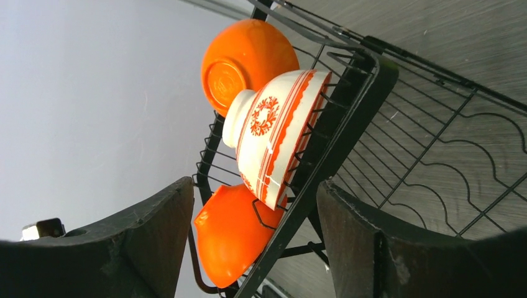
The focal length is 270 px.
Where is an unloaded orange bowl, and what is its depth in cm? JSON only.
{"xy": [249, 55], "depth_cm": 24.7}
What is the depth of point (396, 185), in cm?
36.4
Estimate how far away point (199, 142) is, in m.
0.782
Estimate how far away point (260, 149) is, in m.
0.167
